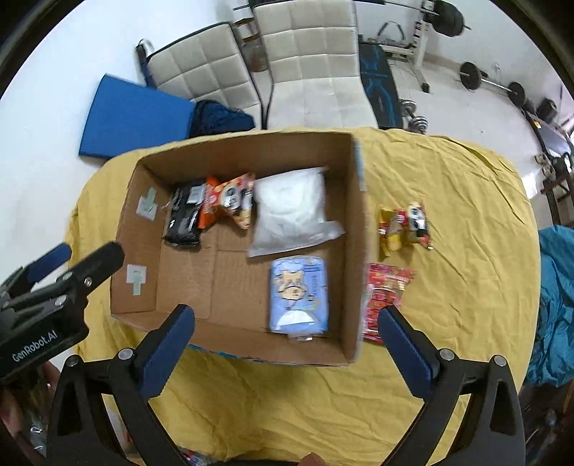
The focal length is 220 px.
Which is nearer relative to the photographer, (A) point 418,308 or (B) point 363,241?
(B) point 363,241

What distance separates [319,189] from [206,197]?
16.2cm

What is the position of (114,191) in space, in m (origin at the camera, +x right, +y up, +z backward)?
(-0.421, 0.129, -0.417)

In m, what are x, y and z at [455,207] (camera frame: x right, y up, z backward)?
(0.282, 0.060, -0.281)

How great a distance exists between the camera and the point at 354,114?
2.263 ft

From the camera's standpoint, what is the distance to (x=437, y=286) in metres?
0.266

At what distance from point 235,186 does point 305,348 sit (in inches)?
9.13

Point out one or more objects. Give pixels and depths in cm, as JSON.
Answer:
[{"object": "black packet", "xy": [184, 215], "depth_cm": 32.8}, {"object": "yellow cloth", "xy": [466, 215], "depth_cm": 27.3}, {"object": "light-blue pack", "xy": [297, 296], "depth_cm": 26.4}, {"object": "orange packet", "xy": [228, 199], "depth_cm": 29.6}, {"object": "red packet", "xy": [385, 293], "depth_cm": 26.2}, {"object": "yellow-and-orange packet", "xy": [404, 227], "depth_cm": 26.2}]

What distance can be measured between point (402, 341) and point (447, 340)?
0.897 ft

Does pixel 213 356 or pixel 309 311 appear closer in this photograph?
pixel 309 311

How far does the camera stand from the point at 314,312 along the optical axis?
25.5cm

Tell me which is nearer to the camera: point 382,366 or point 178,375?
point 382,366

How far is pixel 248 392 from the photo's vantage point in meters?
0.280

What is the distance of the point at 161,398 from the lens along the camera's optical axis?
0.292m

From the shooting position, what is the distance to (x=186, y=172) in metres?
0.326

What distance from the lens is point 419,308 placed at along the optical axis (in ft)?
0.869

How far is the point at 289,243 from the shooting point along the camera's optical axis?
0.910 ft

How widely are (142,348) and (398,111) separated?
1.425 metres
